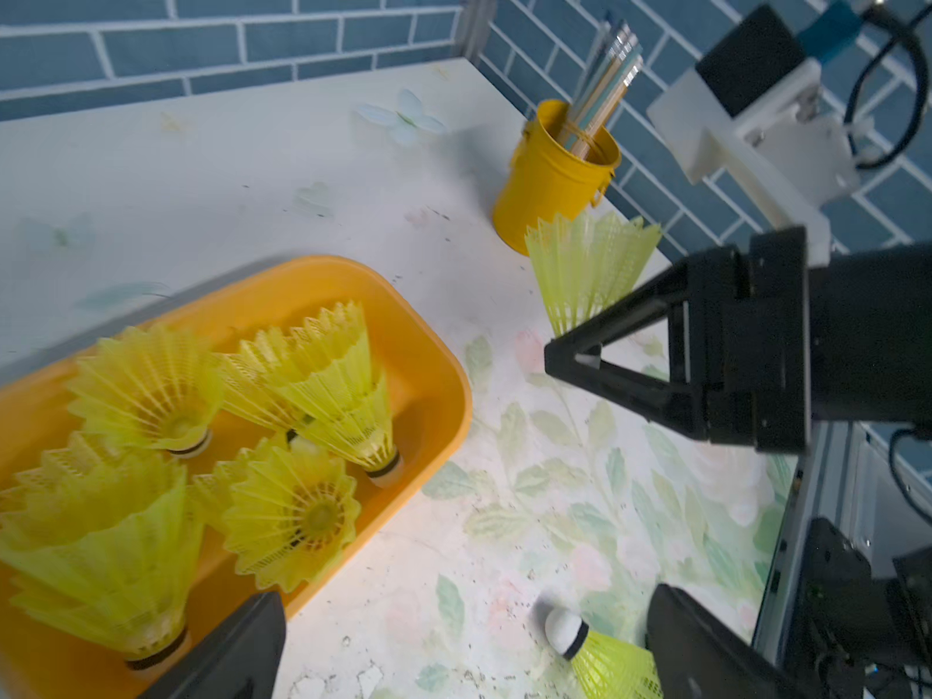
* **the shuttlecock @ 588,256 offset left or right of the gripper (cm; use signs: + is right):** +6
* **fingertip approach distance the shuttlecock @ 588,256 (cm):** 14
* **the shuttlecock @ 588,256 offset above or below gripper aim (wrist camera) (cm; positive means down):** -5
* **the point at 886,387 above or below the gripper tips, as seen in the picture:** above
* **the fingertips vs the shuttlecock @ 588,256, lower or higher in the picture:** lower
